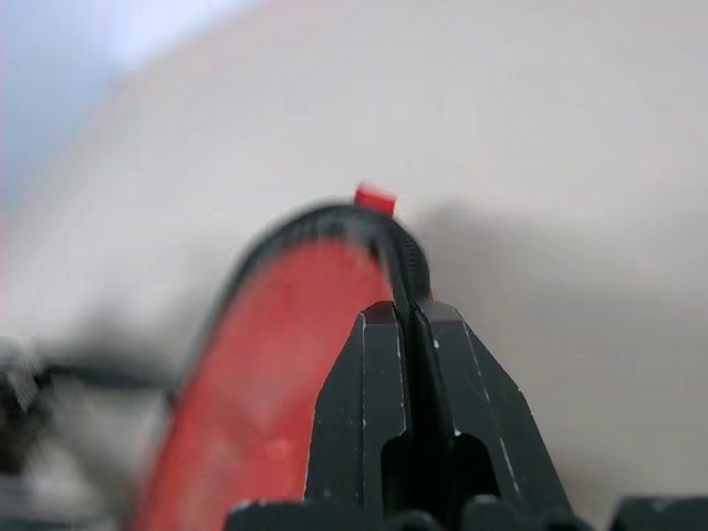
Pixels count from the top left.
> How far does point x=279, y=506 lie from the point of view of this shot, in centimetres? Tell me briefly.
The estimated depth of point x=279, y=506 from the camera is 5.3 cm.
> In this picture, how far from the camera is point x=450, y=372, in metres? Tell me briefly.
Point x=450, y=372 is at a depth of 0.068 m.
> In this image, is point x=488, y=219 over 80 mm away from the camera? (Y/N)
Y
